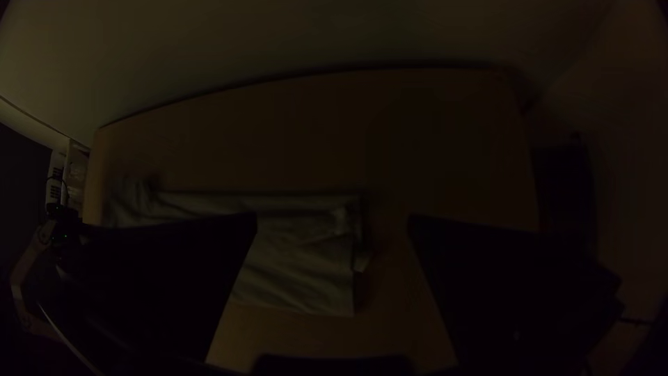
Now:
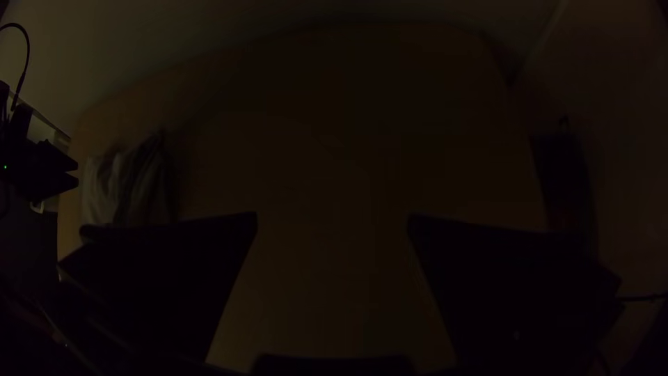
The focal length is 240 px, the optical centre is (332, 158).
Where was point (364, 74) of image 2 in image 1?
[398, 131]
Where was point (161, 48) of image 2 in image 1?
[182, 77]
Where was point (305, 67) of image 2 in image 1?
[341, 119]
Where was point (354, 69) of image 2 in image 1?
[389, 126]
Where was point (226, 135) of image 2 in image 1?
[266, 186]
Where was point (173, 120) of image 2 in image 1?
[206, 161]
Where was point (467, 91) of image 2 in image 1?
[491, 151]
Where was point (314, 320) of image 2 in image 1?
[348, 342]
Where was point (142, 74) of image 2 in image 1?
[163, 98]
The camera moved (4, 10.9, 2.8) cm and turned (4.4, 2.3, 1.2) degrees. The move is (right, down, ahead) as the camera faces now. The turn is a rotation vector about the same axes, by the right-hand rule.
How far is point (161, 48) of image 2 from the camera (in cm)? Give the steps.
In image 1: (182, 77)
Lens distortion: too large to triangulate
Depth by eye ≈ 38.5 cm
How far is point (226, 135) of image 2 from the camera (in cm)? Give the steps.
In image 1: (266, 186)
Lens distortion: too large to triangulate
Depth by eye ≈ 33.0 cm
